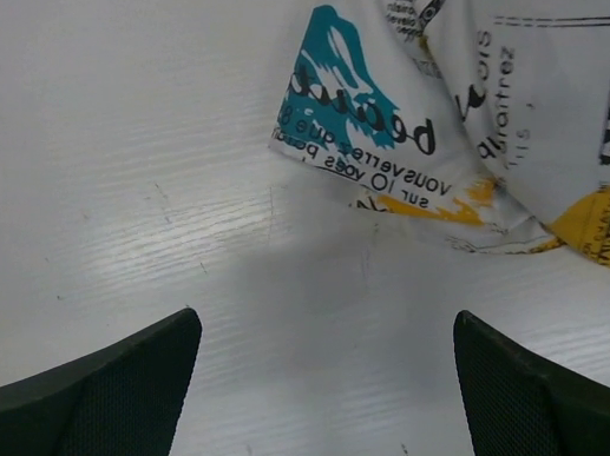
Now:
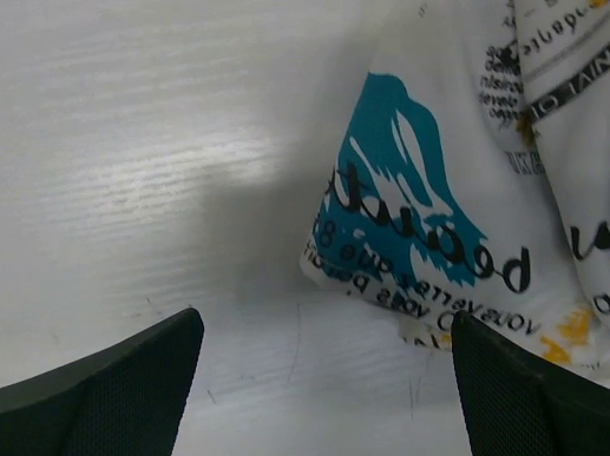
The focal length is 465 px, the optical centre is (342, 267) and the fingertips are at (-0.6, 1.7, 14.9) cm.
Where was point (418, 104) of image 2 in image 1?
[344, 20]
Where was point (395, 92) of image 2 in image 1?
[329, 15]
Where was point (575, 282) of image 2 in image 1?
[471, 151]
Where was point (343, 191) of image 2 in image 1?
[297, 84]
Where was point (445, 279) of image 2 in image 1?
[373, 145]
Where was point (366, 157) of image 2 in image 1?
[312, 59]
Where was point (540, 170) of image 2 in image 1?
[437, 71]
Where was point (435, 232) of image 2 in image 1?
[362, 107]
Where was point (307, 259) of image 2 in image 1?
[274, 137]
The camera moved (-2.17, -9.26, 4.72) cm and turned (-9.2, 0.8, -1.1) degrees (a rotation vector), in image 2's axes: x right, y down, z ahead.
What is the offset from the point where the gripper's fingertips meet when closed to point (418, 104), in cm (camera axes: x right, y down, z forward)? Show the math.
Same point in image 1: (344, 20)
Lens distortion: small
Without the rotation = (344, 20) rotated by (9.2, -0.8, 1.1) degrees = (343, -86)
Shift in y = -86 − 104 = -190 px
Pixels from centre = -86 − 267 = -353 px
Depth = (focal length × move down − pixels from centre × move ahead) / shift = (465 × (-9.26) − (-353) × 4.72) / (-190) = (-4305.9 − (-1666.16)) / (-190) = -2639.74 / (-190) = 13.9 cm
Right of the camera = (x − centre x) × depth / focal length = (418 − 342) × 13.9 / 465 = 2.3 cm
Down from the camera = (y − centre y) × depth / focal length = (104 − 267) × 13.9 / 465 = -4.9 cm
From the fingertips = (right, down, depth) − fingertips = (2.3, -4.9, 13.9) − (-0.6, 1.7, 14.9) = (2.9, -6.6, -1.0) cm
Between the fingers? no
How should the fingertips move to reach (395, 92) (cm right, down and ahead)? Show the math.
Same point in image 1: (329, 15)
Lens distortion: small
Without the rotation = (329, 15) rotated by (9.2, -0.8, 1.1) degrees = (327, -92)
Shift in y = -92 − 92 = -184 px
Pixels from centre = -92 − 267 = -359 px
Depth = (focal length × move down − pixels from centre × move ahead) / shift = (465 × (-9.26) − (-359) × 4.72) / (-184) = (-4305.9 − (-1694.48)) / (-184) = -2611.42 / (-184) = 14.2 cm
Right of the camera = (x − centre x) × depth / focal length = (395 − 342) × 14.2 / 465 = 1.6 cm
Down from the camera = (y − centre y) × depth / focal length = (92 − 267) × 14.2 / 465 = -5.3 cm
From the fingertips = (right, down, depth) − fingertips = (1.6, -5.3, 14.2) − (-0.6, 1.7, 14.9) = (2.2, -7.0, -0.7) cm
Between the fingers? no
